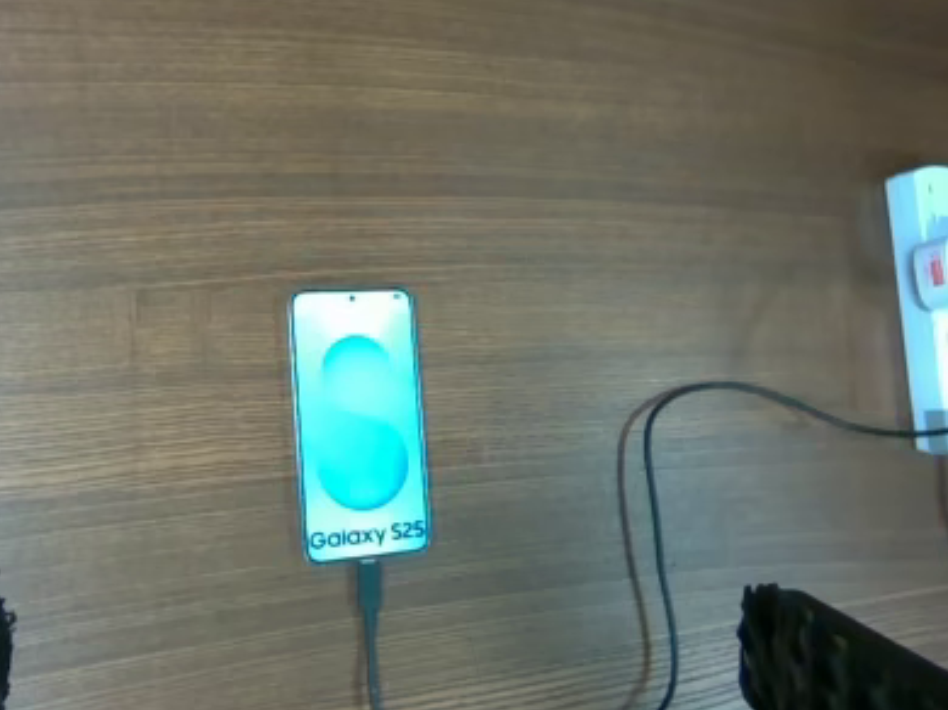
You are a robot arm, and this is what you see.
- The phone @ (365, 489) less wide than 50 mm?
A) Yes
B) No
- B)
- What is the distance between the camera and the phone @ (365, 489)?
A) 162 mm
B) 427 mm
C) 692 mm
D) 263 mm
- B)
